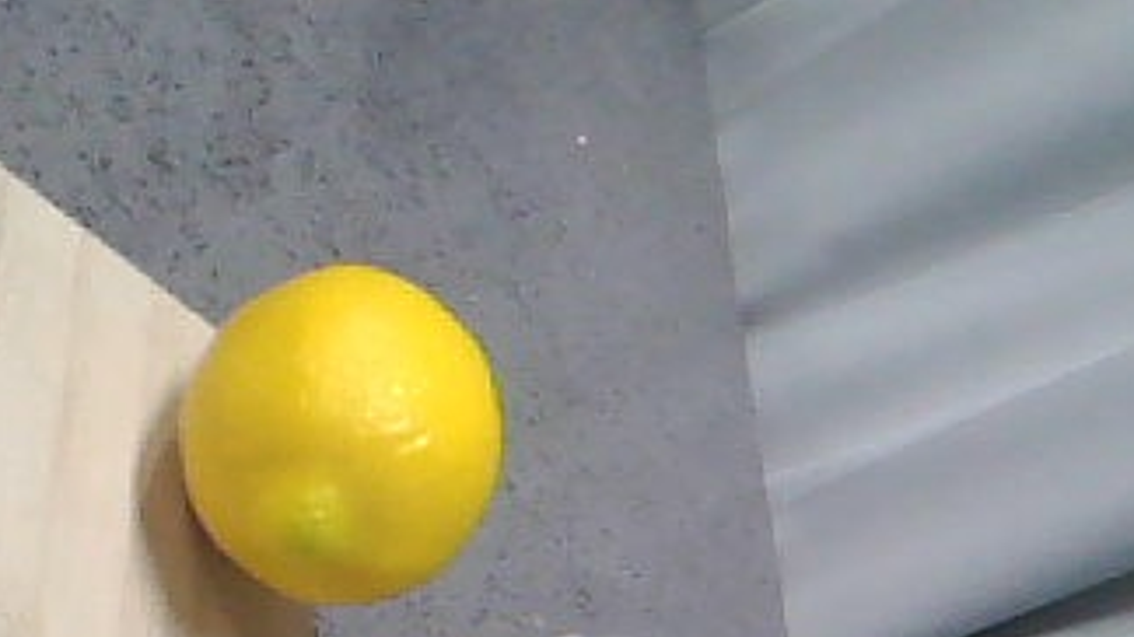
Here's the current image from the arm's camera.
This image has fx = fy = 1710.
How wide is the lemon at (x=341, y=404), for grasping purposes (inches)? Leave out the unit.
2.5
